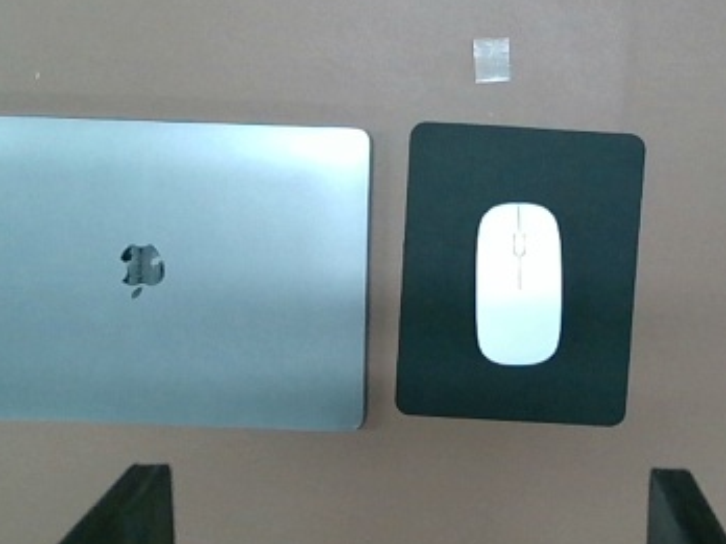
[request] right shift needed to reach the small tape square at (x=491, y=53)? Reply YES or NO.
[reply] YES
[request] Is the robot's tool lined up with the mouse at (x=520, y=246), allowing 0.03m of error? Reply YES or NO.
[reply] NO
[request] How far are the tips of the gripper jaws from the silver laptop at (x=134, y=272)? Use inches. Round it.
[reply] ~17in
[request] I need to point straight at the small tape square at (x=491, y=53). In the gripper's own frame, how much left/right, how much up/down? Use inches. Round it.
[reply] 1in right and 5in up
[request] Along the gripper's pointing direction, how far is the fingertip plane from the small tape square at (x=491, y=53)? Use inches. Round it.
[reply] ~16in
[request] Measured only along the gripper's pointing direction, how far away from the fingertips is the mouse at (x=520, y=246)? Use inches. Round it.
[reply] ~15in
